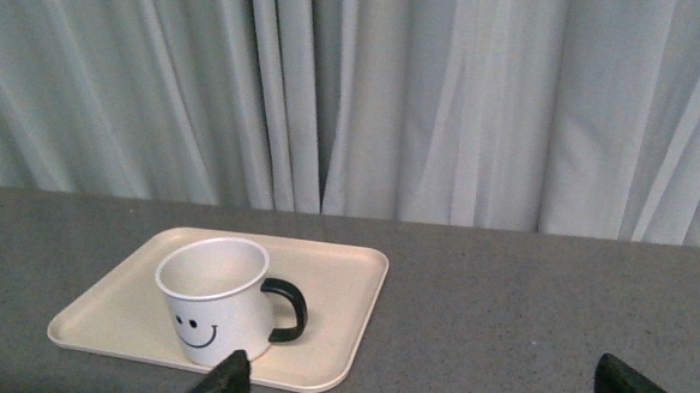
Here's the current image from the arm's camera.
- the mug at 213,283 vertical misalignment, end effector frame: down 6.9 inches
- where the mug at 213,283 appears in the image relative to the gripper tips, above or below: above
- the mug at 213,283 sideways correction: left 6.7 inches
